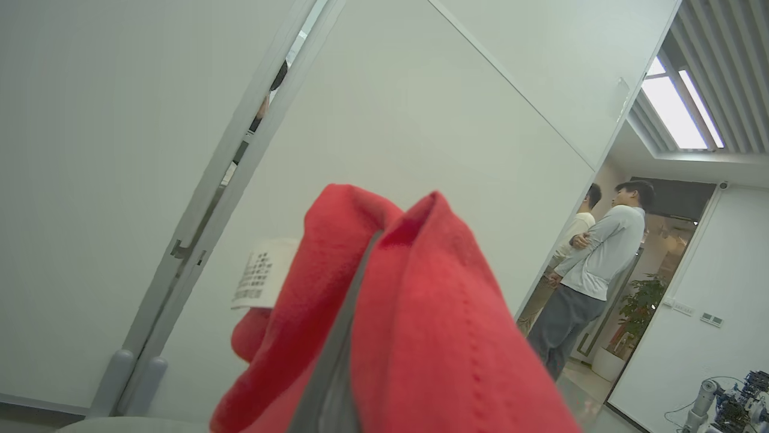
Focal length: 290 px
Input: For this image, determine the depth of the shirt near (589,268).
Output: 1.77 m.
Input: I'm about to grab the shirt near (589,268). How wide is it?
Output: 0.27 m.
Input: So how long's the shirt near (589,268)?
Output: 0.60 m.
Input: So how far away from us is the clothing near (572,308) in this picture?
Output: 1.78 m.
